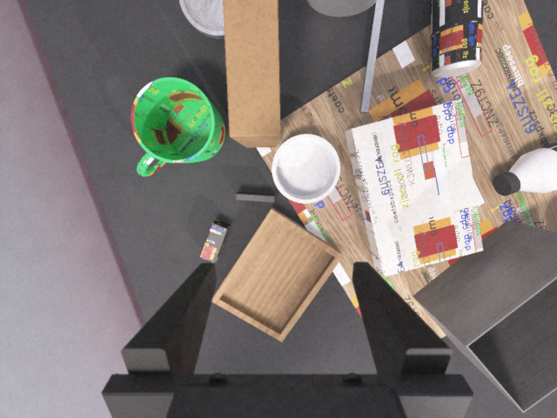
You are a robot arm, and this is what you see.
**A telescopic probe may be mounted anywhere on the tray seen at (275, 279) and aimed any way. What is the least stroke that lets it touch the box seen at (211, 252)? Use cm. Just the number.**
2.4

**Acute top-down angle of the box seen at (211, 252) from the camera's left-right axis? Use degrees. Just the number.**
69

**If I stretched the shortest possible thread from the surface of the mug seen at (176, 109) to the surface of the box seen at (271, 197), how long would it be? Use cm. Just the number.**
5.8

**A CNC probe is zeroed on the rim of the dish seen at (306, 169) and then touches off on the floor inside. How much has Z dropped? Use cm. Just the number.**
2.7

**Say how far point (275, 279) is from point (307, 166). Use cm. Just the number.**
16.9

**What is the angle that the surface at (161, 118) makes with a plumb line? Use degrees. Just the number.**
3

